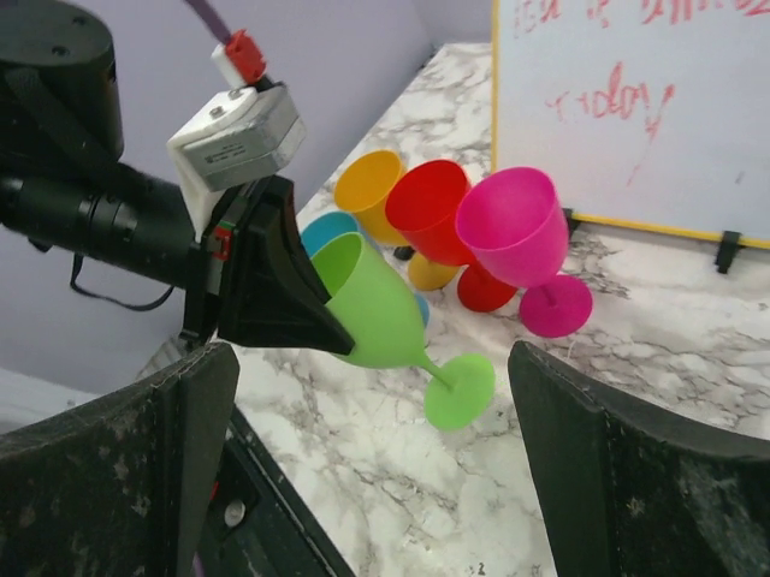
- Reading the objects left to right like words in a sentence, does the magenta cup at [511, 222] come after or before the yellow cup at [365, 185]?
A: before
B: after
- B
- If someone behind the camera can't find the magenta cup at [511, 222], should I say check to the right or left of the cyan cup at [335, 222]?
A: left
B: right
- B
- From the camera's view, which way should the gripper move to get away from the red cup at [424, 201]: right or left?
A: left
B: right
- A
